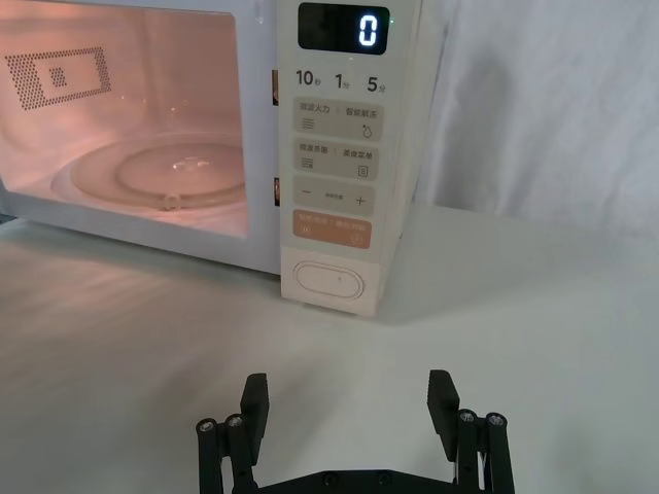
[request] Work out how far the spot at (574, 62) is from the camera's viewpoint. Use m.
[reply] 0.493
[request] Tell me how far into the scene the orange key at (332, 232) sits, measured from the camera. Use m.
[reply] 0.297
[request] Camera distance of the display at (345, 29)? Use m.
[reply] 0.226
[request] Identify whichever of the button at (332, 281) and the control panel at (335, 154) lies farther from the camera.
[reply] button
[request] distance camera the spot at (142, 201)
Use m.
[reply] 0.404
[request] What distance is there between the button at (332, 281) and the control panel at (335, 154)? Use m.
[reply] 0.103
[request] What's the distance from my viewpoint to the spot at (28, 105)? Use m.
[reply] 0.436
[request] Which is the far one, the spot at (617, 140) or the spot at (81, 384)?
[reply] spot at (617, 140)
